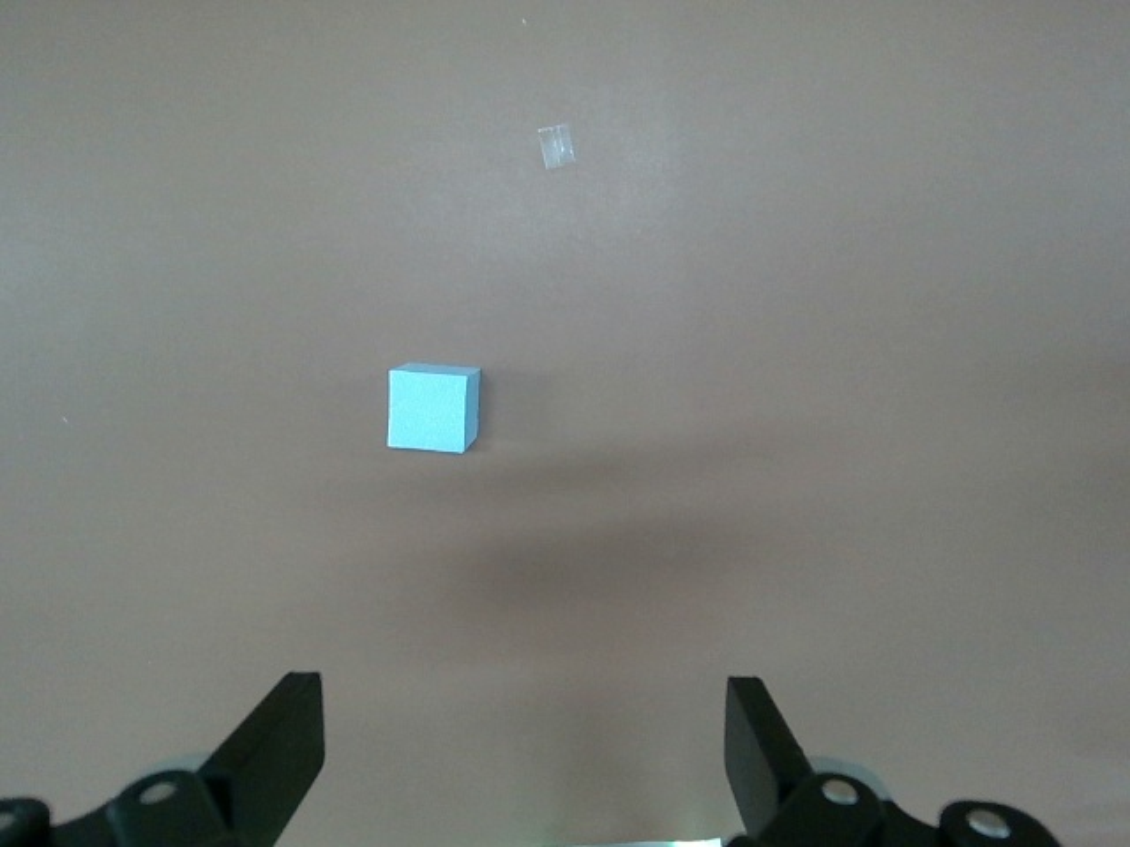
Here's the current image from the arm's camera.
### Do you know how wide the blue block seen at [433, 397] is? Answer in millimetres.
roughly 68 mm

### What depth does the camera see the blue block seen at [433, 397] at? Answer in millimetres.
roughly 515 mm

